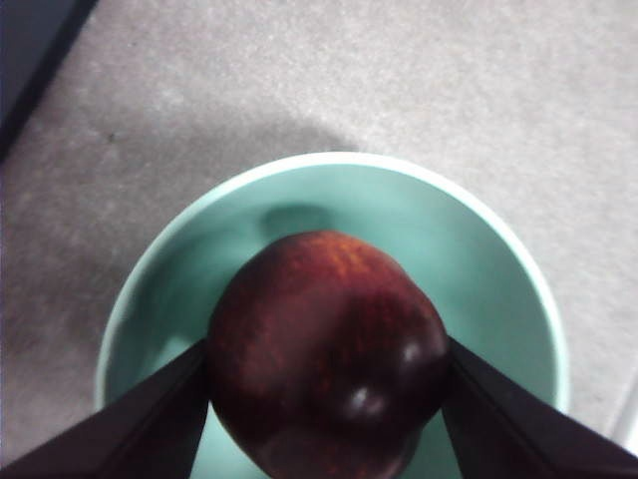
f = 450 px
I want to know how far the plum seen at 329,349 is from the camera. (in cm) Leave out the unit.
9.3
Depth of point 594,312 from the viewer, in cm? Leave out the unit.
18.4
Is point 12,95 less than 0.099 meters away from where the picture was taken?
no
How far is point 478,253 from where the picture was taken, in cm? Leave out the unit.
13.3
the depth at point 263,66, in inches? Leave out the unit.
6.7
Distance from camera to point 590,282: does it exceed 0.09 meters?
yes
